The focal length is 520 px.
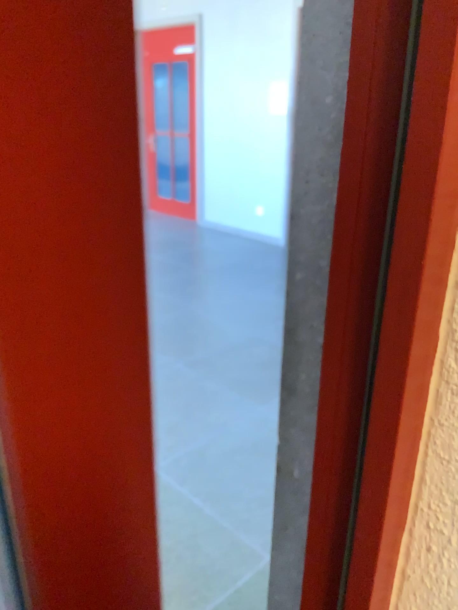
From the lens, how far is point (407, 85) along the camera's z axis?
22 centimetres

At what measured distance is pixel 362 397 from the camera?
277 millimetres

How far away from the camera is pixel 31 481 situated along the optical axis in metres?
0.32

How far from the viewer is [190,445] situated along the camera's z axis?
8.00ft

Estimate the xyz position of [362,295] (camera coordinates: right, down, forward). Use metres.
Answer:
(0.07, 0.00, 0.26)

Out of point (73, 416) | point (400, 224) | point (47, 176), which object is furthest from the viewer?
point (73, 416)

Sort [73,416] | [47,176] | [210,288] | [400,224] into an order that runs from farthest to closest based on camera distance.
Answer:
1. [210,288]
2. [73,416]
3. [47,176]
4. [400,224]

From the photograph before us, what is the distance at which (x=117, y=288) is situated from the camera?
0.34 metres

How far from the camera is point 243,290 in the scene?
4.48m

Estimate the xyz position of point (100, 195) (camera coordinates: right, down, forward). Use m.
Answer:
(-0.08, -0.06, 0.31)

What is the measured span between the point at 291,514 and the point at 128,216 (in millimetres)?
308

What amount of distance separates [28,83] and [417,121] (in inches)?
7.3

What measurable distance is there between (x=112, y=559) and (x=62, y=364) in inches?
7.2

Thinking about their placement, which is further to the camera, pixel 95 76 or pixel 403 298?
pixel 95 76

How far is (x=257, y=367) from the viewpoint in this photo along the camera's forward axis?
10.5 feet

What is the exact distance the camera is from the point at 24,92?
257 millimetres

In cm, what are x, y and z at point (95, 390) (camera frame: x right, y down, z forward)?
(-9, 6, 35)

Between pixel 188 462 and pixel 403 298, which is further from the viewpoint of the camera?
pixel 188 462

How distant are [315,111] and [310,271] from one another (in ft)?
0.41

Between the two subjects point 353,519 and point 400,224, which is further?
point 353,519

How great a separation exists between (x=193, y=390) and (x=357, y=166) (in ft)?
8.96

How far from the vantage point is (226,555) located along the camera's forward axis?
1848 millimetres

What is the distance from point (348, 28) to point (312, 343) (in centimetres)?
26
